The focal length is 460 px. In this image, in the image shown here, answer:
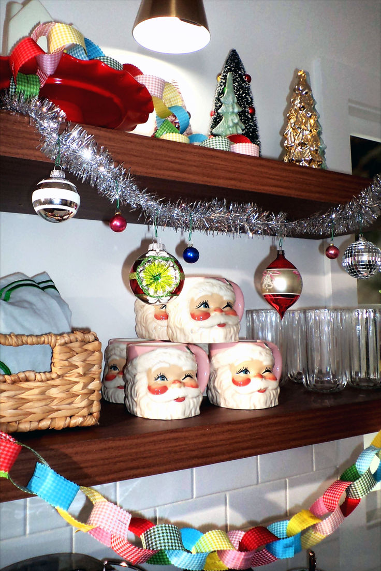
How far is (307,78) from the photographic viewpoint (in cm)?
122

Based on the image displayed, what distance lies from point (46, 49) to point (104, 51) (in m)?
0.34

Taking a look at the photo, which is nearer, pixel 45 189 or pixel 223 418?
pixel 45 189

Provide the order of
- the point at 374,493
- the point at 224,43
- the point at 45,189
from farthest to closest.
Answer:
1. the point at 374,493
2. the point at 224,43
3. the point at 45,189

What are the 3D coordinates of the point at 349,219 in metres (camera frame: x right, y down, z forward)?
(0.32, -0.13, 0.94)

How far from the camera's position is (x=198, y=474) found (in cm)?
102

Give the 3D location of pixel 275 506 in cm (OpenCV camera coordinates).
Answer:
(20, 53, 111)

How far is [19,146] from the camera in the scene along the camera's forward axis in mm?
594

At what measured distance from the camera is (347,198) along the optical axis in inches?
34.7

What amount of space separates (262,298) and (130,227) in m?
0.37

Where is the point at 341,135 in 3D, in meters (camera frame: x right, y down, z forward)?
(0.40, -0.40, 1.23)

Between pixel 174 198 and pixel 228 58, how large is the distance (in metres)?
0.40

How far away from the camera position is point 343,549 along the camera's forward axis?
1.21 metres

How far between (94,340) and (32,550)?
47 centimetres

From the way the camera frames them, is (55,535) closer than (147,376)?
No

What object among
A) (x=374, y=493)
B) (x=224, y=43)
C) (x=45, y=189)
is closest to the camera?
(x=45, y=189)

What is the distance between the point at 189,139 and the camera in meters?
0.86

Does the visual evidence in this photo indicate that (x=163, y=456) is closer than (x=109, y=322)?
Yes

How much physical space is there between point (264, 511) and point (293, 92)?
0.97 meters

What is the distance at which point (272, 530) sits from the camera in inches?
31.8

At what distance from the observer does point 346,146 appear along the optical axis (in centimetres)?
124

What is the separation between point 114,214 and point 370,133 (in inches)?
32.8

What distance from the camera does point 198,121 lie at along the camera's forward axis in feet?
3.44
